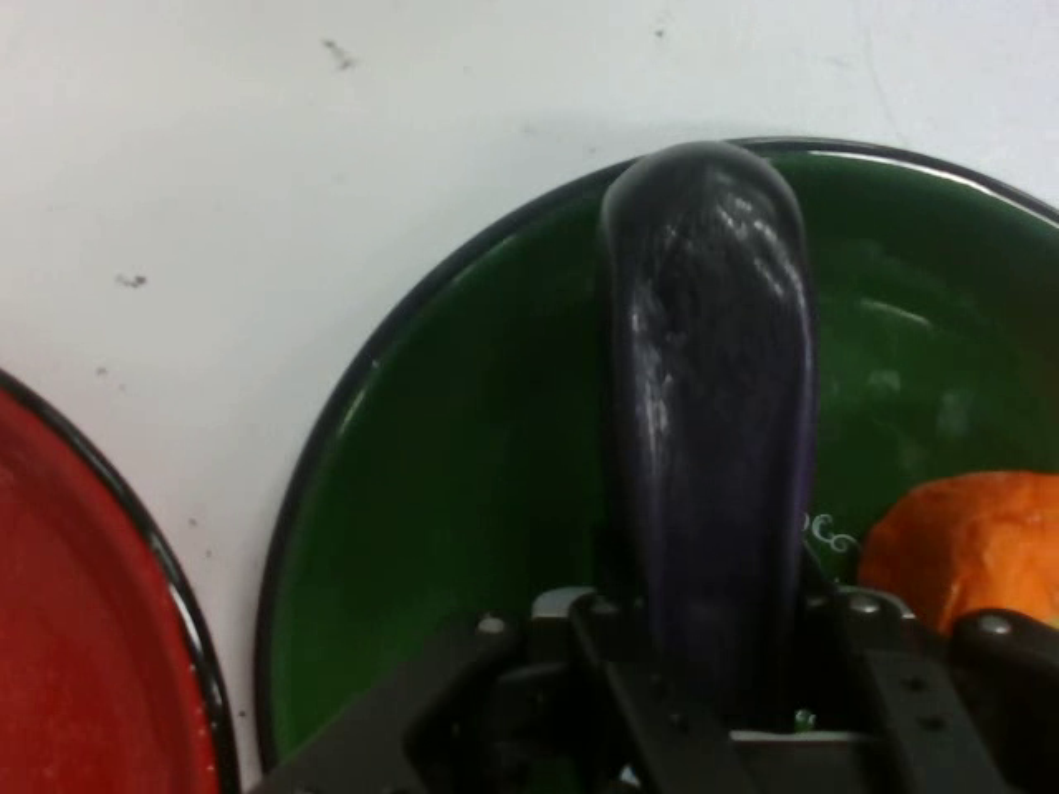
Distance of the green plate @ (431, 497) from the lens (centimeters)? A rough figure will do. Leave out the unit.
24
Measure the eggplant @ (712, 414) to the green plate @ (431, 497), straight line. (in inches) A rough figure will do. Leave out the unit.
4
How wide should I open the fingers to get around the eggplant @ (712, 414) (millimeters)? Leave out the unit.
32
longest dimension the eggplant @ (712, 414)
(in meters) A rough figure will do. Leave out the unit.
0.09
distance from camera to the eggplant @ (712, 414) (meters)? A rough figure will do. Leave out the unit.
0.15
